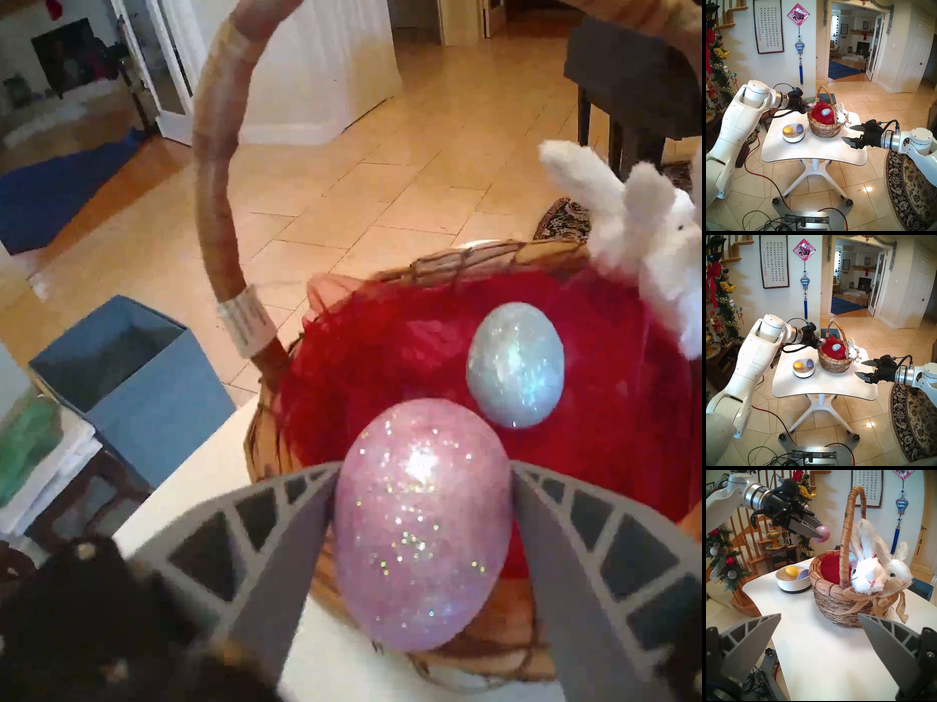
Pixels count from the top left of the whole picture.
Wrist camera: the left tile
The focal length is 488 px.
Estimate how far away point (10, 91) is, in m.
3.69
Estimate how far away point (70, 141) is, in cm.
364.7
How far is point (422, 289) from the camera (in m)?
0.28
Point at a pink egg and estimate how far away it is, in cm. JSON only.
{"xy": [422, 523], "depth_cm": 10.6}
